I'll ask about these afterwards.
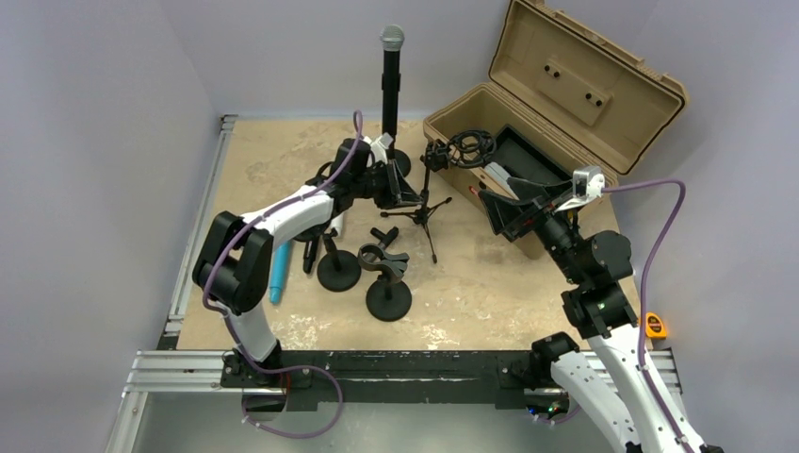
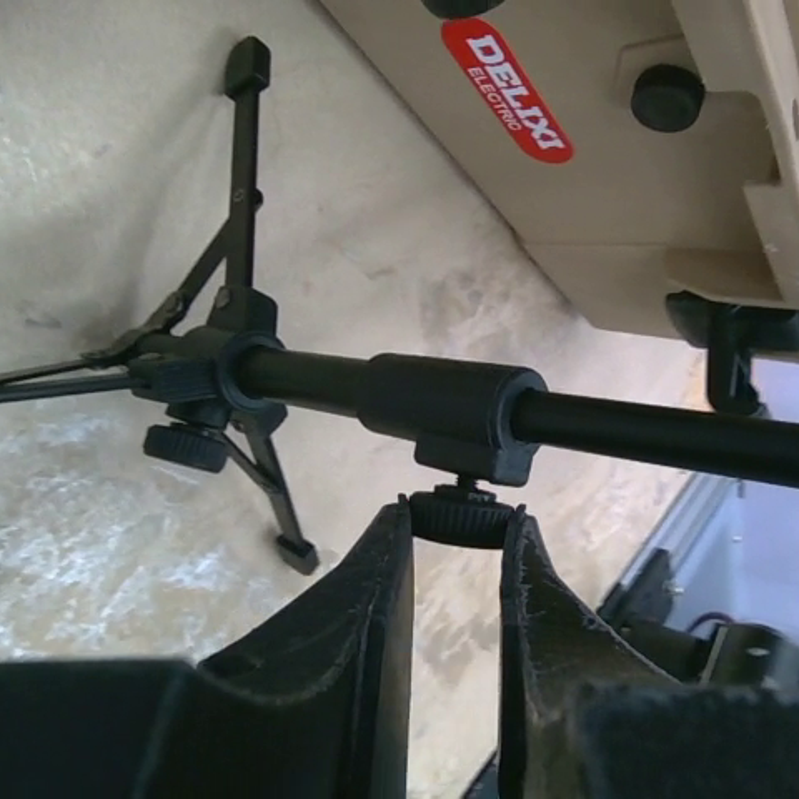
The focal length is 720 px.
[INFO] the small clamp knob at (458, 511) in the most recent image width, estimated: 0.011 m.
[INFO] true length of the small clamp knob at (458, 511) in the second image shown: 0.019 m.
